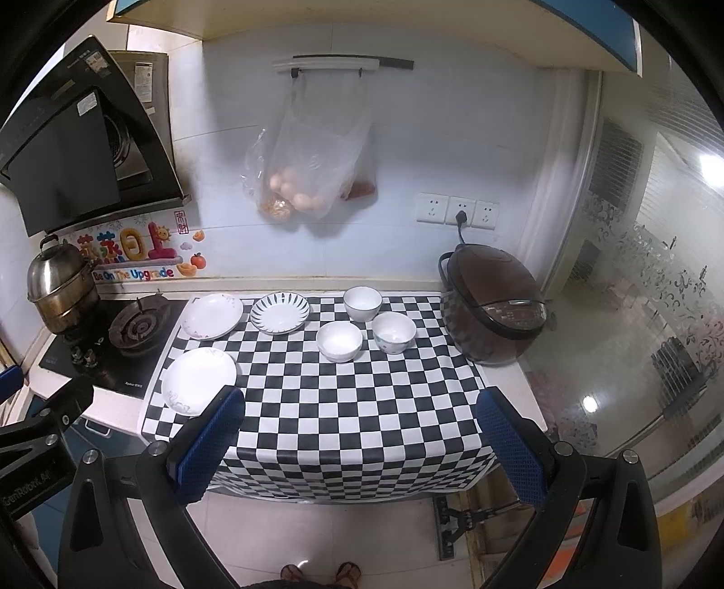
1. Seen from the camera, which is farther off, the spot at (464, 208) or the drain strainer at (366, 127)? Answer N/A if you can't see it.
N/A
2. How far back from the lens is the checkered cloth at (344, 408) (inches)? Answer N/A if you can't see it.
24
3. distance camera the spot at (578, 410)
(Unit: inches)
25
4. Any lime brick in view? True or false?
False.
